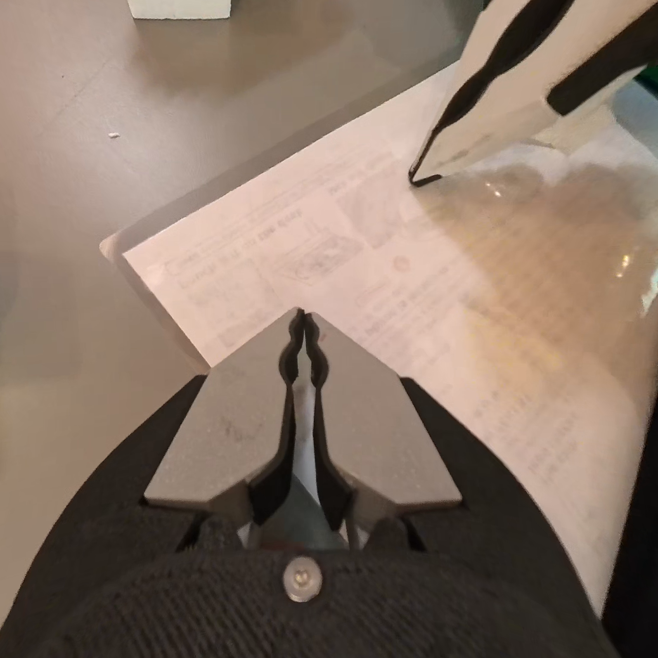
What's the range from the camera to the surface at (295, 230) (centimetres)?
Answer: I'd say 16.2 cm.
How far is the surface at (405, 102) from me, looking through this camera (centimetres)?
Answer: It's roughly 19.9 cm from the lens.
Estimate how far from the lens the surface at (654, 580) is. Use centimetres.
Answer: I'd say 14.3 cm.
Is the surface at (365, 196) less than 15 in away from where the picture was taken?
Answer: yes
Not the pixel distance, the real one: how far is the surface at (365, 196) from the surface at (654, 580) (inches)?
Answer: I'd say 8.3 in.
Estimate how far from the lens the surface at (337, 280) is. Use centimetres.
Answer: Looks like 16.0 cm.
